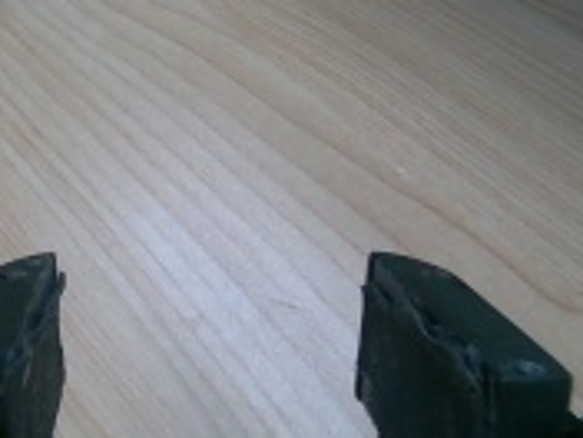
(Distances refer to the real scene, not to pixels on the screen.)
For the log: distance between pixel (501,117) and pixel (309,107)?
0.051 m
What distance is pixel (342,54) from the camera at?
0.221 m
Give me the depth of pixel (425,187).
0.196 m
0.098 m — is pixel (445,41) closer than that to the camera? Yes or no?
no
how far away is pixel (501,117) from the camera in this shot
0.210 m
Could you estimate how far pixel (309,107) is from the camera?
0.210 m
